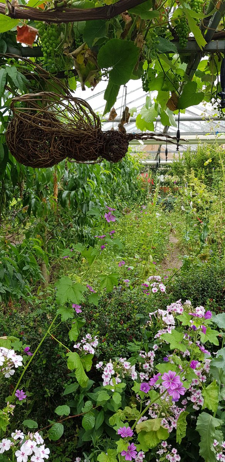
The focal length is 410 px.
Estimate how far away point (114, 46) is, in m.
1.175
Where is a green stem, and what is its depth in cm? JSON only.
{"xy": [32, 357], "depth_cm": 149.1}
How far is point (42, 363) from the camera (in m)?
1.664
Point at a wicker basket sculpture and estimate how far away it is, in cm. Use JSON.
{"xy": [62, 131], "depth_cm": 128.0}
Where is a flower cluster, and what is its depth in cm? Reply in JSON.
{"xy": [116, 371], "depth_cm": 148.3}
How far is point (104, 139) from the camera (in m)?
1.396
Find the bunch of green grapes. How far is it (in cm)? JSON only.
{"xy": [50, 42], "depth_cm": 129.0}
